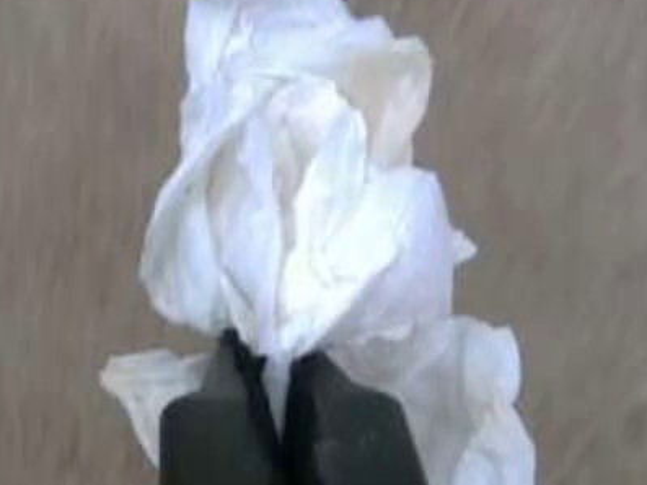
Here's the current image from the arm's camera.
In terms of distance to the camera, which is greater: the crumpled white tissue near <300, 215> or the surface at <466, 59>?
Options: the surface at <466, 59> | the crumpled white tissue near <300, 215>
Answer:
the surface at <466, 59>
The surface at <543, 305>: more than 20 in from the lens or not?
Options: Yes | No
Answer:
No
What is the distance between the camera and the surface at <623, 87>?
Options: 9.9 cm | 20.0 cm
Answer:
20.0 cm
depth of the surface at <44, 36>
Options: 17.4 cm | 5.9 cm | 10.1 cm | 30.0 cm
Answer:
17.4 cm
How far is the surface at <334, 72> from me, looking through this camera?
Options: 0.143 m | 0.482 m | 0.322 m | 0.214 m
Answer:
0.143 m
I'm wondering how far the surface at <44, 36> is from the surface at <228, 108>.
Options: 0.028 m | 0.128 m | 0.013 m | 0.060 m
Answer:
0.060 m
